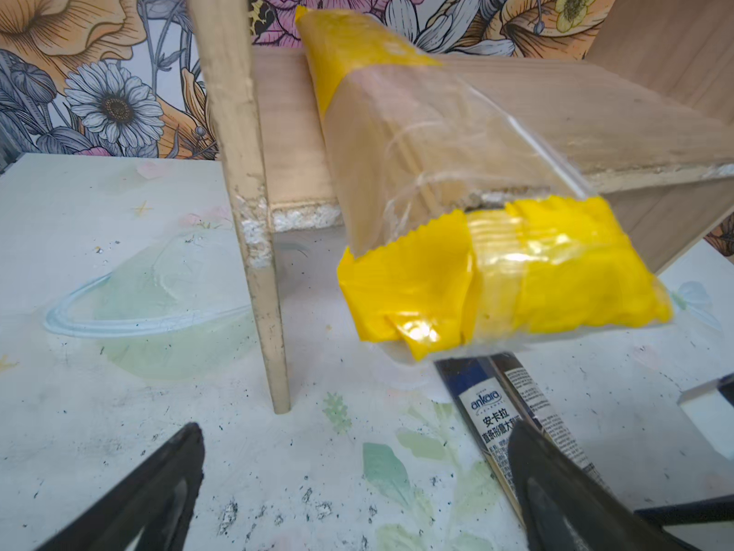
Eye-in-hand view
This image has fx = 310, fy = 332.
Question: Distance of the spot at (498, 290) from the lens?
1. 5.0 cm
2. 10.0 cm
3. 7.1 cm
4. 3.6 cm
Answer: 3.

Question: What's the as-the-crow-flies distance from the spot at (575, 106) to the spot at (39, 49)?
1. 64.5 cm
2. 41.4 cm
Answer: 1.

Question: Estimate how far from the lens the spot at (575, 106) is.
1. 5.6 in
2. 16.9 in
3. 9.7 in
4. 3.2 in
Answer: 3.

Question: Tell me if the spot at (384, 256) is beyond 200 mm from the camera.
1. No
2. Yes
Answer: 1.

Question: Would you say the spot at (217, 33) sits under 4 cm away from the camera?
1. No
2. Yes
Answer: 1.

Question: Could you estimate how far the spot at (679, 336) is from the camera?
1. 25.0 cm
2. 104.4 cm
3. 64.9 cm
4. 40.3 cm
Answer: 4.

